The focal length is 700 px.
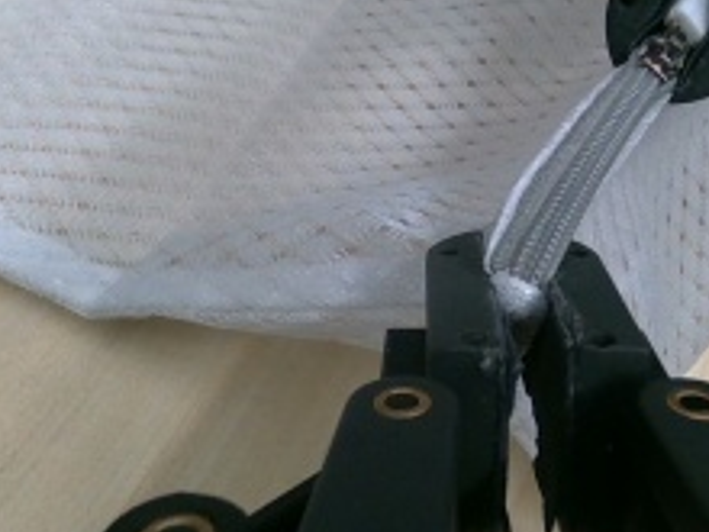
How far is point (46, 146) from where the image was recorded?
0.166m

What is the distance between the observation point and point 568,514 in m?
0.076

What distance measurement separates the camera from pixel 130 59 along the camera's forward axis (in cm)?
17.8

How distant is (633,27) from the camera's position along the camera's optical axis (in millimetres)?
109

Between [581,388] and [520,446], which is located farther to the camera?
[520,446]

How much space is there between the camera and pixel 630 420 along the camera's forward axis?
0.070 meters

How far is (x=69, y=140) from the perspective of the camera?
6.59 inches

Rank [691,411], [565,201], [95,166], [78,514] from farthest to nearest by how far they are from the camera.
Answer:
[95,166] > [78,514] > [565,201] > [691,411]

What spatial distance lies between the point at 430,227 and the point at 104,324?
0.235ft

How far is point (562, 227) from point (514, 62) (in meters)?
0.108

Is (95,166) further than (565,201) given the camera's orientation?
Yes

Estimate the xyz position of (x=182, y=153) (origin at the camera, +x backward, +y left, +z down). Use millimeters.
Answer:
(-169, 39, -26)

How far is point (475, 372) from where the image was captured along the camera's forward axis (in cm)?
7.5

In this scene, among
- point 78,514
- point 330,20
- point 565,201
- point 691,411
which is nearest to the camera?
point 691,411

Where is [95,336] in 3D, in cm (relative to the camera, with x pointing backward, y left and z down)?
(-15.2, 5.3, 1.4)

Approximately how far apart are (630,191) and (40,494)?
13.7 cm

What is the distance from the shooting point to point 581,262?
0.091 metres

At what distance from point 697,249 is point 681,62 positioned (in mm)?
64

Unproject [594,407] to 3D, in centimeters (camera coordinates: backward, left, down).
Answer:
(-7.4, -2.6, 1.5)

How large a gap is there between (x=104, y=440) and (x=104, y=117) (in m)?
0.074

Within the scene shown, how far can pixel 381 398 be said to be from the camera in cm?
7.2

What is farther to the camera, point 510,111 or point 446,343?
point 510,111

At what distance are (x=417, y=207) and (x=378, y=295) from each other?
0.028m
